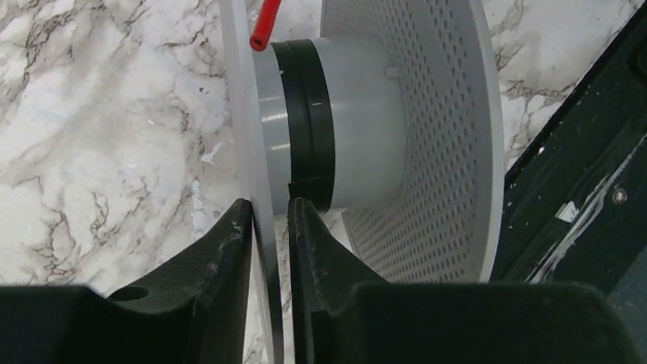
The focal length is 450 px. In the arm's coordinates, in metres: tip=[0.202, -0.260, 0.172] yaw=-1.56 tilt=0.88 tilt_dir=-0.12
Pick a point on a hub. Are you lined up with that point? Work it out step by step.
Hub: at (338, 121)
Going straight down, the gripper lands at: (247, 181)
Offset right in the image ≈ 0.027 m
Offset up in the image ≈ 0.031 m
Image right, in the arm's axes = (cos(yaw), sin(yaw)) = (cos(-1.56), sin(-1.56)) = (0.011, -1.000)
Image up, in the arm's axes = (-sin(yaw), cos(yaw)) = (1.000, 0.011)
Move = offset right * image right + offset up * image up = 0.027 * (0.011, -1.000) + 0.031 * (1.000, 0.011) = (0.031, -0.027) m
Goal = tip + move = (0.202, -0.260) + (0.031, -0.027) = (0.233, -0.287) m
Length of the move = sqrt(0.031^2 + (-0.027)^2) = 0.041 m
Lined up (within 0.02 m)? 0.041 >= 0.02, so no
